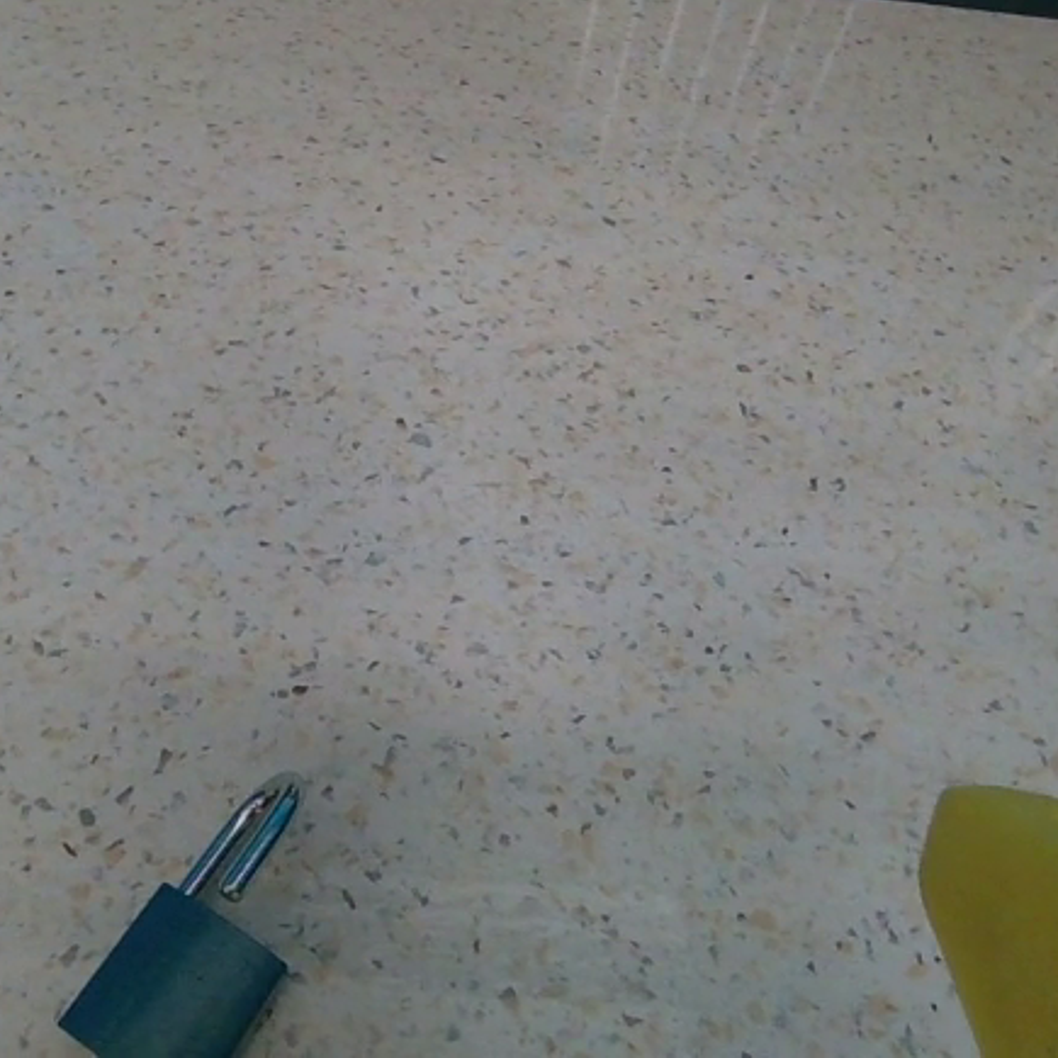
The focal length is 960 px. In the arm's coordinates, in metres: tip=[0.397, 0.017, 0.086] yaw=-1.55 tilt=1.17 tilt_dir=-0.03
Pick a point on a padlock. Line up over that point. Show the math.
Padlock: at (183, 986)
Going straight down, the gripper lands at: (399, 1011)
Error right in the picture ≈ -0.033 m
Error up in the picture ≈ 0.001 m
Picture right, in the arm's axes = (cos(yaw), sin(yaw)) = (cos(-1.55), sin(-1.55)) = (0.021, -1.000)
Picture up, in the arm's axes = (-sin(yaw), cos(yaw)) = (1.000, 0.021)
Move = error right × picture right + error up × picture up = -0.033 × (0.021, -1.000) + 0.001 × (1.000, 0.021) = (0.000, 0.033) m
Goal = tip + move = (0.397, 0.017) + (0.000, 0.033) = (0.397, 0.050) m
Length of the move = √(0.000² + 0.033²) = 0.033 m
Lined up to begin with (within 0.02 m)? 0.033 ≥ 0.02, so no
